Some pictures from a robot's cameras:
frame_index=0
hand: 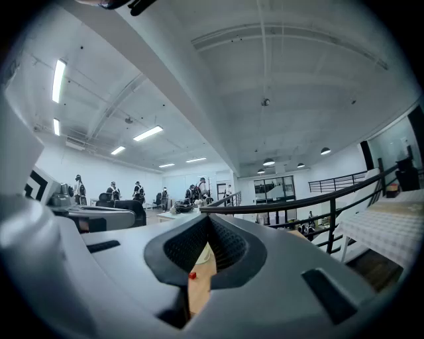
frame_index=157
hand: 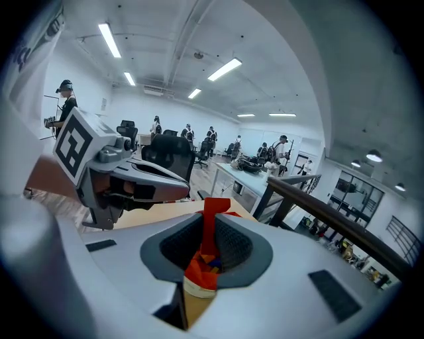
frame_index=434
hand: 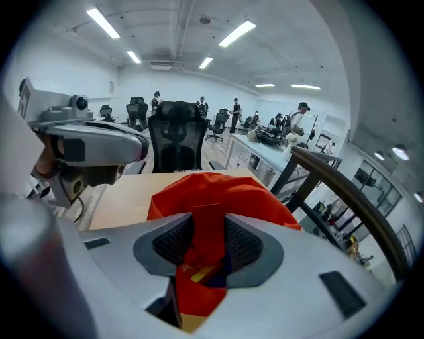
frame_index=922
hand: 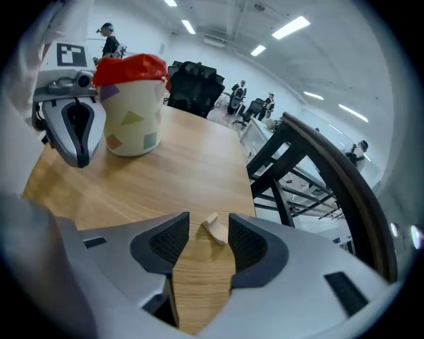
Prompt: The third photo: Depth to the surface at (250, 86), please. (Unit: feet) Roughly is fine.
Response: Approximately 15 ft

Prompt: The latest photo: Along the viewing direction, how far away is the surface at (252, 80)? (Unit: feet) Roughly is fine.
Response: Approximately 11 ft

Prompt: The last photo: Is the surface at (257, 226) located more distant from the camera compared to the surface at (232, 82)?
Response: Nope

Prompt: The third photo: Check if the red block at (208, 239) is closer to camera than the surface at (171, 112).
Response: Yep

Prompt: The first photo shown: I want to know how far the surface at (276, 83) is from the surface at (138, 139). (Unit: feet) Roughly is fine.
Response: Approximately 14 ft

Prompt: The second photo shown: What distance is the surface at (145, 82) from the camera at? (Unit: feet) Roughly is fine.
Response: Approximately 10 ft

